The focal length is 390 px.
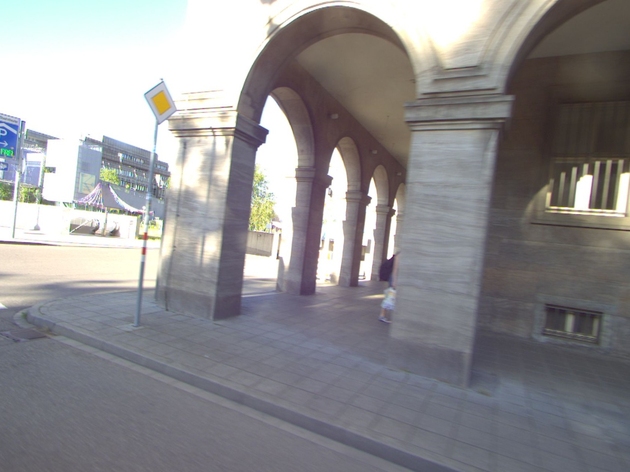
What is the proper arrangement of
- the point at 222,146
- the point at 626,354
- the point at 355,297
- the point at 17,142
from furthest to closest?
the point at 17,142, the point at 355,297, the point at 626,354, the point at 222,146

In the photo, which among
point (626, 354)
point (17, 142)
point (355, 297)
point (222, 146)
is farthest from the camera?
point (17, 142)

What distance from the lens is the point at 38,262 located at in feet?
33.0

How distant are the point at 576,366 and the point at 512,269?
1.99 meters

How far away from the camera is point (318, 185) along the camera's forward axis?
9.90 meters

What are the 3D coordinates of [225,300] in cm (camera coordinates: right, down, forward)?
(-142, 99, 607)

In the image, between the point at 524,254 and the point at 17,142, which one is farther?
the point at 17,142

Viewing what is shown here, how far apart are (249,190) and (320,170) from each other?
3.91 m

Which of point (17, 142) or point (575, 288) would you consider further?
point (17, 142)

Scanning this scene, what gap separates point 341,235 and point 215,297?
7667 millimetres

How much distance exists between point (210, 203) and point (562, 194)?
26.5 ft

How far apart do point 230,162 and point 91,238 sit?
1789 centimetres

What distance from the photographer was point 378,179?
1589 cm

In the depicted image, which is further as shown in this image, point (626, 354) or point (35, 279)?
point (35, 279)

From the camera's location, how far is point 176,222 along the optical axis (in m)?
6.22

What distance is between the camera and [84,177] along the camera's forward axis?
2683 inches

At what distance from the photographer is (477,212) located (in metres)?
4.41

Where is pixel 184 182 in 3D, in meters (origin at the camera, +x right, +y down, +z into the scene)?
(-2.13, -0.84, 6.24)

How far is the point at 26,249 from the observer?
12.2 metres

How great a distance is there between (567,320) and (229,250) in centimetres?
598

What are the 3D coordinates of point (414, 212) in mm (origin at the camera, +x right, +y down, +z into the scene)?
(1172, -265, 4708)

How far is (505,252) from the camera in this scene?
291 inches

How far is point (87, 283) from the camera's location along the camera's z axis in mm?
8188
